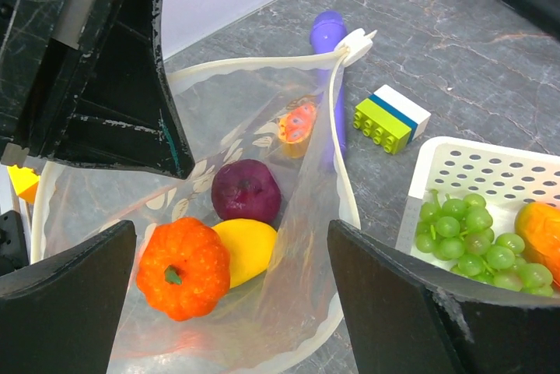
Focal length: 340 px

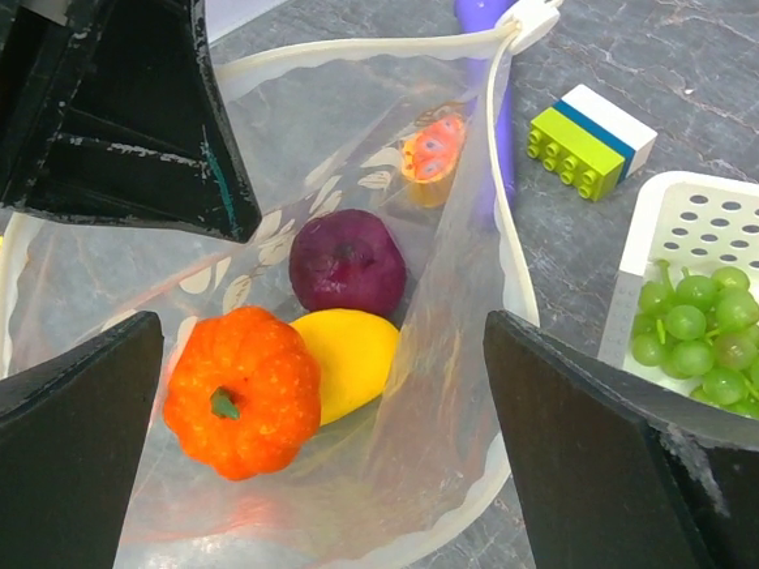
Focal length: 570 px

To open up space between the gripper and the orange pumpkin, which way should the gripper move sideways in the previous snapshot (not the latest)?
Right.
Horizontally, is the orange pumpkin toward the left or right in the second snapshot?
Left.
